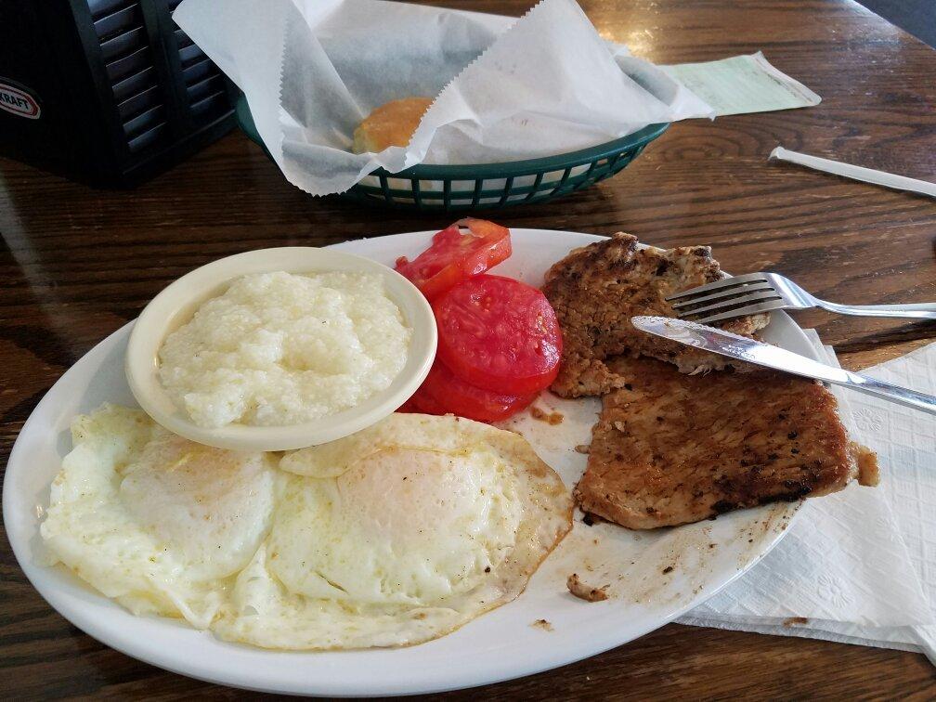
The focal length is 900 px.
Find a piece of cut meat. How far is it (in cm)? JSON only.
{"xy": [712, 444], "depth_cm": 31.8}
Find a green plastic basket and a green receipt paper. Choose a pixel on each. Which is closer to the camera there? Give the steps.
Green plastic basket: pixel (487, 178), depth ≈ 40.5 cm
Green receipt paper: pixel (742, 85), depth ≈ 58.2 cm
Depths: 40.5 < 58.2
Closer: green plastic basket
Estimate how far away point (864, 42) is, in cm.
64.9
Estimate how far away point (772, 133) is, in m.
0.536
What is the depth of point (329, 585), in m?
0.280
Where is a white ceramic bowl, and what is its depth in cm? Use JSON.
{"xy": [215, 285], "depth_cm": 33.8}
